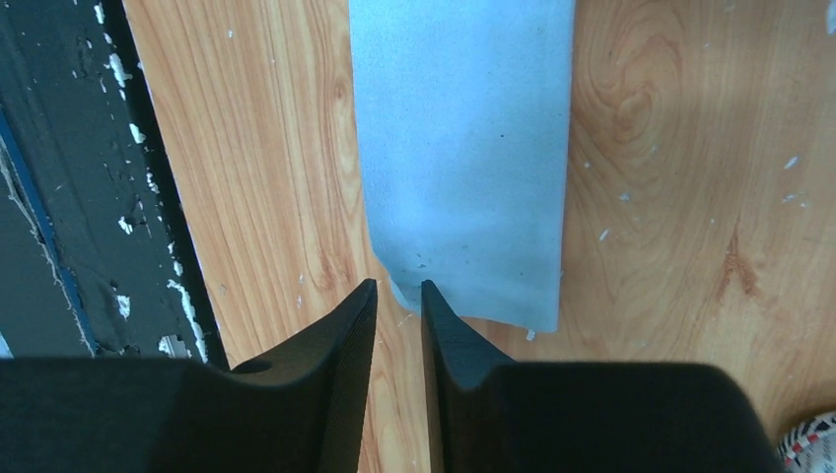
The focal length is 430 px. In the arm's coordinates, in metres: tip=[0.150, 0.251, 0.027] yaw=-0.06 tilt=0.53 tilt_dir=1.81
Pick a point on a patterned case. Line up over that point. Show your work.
Patterned case: pixel (814, 439)
Spot straight below the gripper: (404, 273)
Gap right in the image ~ 0.139 m
Gap up in the image ~ -0.041 m
Image right, in the arm's axes = (cos(yaw), sin(yaw)) = (cos(-0.06), sin(-0.06)) = (0.998, -0.060)
Image up, in the arm's axes = (-sin(yaw), cos(yaw)) = (0.060, 0.998)
Move = gap right * image right + gap up * image up = 0.139 * (0.998, -0.060) + (-0.041) * (0.060, 0.998) = (0.136, -0.049) m
New position = tip + move = (0.150, 0.251) + (0.136, -0.049) = (0.286, 0.202) m
Distance to move = sqrt(0.136**2 + (-0.049)**2) = 0.145 m
Lined up to begin with (within 0.02 m)? 0.145 >= 0.02, so no
